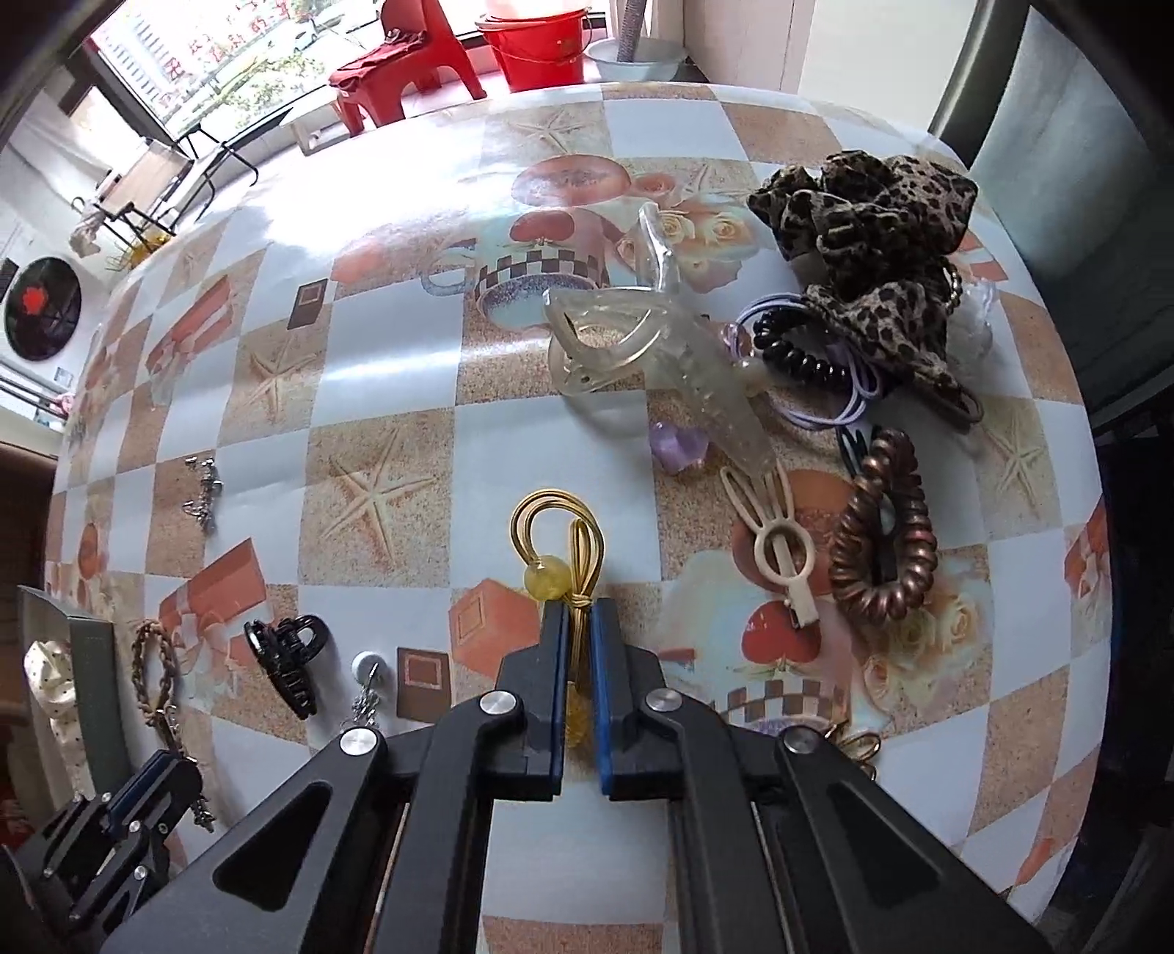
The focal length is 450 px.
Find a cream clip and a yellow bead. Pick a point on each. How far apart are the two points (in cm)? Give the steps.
Cream clip: at (782, 544), depth ≈ 12.7 cm
Yellow bead: at (547, 577), depth ≈ 12.6 cm
Difference in the image plane ≈ 7.1 cm
Depth difference = 12.7 - 12.6 = 0.1 cm
Total distance = √(difference in the image plane² + depth difference²) = √(7.1² + 0.1²) = 7.1 cm
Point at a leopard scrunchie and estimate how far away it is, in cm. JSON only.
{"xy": [874, 243], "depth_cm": 10.8}
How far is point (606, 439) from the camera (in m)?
0.145
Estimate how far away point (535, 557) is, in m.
0.130
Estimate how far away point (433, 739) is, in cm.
6.3
